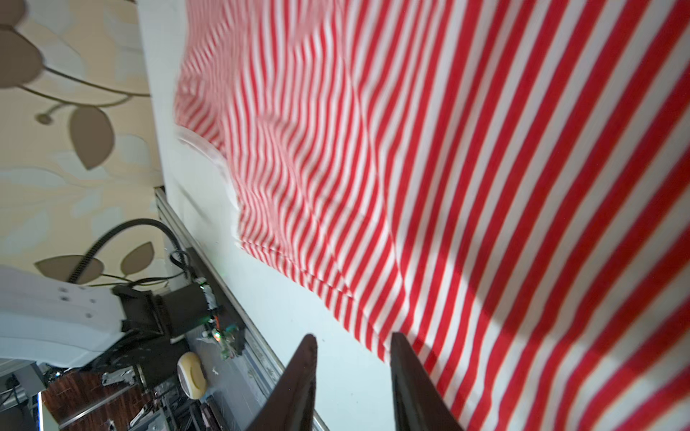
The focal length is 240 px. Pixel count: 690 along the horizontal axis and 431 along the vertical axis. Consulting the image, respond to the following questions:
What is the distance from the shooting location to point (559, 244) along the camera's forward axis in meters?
0.088

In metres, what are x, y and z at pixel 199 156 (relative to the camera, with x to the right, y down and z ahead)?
(-0.206, -0.066, 0.322)

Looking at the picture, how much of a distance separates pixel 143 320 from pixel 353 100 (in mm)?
385

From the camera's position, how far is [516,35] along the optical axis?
8.2 cm

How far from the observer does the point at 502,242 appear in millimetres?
101

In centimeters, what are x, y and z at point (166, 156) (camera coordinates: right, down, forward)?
(-34.5, -9.1, 44.3)

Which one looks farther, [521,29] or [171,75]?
[171,75]

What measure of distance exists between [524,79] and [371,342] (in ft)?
0.522

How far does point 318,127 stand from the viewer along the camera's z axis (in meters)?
0.158

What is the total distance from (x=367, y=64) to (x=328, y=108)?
3.6 cm

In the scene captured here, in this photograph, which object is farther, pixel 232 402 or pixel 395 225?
pixel 232 402

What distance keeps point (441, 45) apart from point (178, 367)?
2.735 ft

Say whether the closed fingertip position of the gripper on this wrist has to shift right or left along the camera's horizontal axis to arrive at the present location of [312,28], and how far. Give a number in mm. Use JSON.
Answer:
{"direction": "left", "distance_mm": 23}

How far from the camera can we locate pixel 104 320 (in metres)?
0.275

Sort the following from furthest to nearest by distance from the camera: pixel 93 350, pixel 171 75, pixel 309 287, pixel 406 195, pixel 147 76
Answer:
pixel 147 76 → pixel 171 75 → pixel 93 350 → pixel 309 287 → pixel 406 195

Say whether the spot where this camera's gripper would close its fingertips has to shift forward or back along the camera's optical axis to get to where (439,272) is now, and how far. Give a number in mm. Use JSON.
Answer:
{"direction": "forward", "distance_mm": 30}

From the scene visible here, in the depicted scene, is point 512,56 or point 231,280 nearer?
point 512,56

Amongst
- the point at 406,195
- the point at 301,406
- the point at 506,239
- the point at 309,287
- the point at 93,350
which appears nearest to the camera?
the point at 301,406

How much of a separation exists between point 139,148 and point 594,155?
68.8 cm

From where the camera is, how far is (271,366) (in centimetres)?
30.7

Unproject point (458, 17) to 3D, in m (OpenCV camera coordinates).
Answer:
(0.040, -0.069, 0.092)

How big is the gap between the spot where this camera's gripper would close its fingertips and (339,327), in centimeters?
10.9

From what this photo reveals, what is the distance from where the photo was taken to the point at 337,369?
0.688ft

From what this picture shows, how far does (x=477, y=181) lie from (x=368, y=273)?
0.276 ft

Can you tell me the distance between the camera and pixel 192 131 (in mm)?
292

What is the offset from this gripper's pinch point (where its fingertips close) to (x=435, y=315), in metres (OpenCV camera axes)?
(0.046, 0.004, 0.038)

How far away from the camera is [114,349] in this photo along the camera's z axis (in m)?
0.285
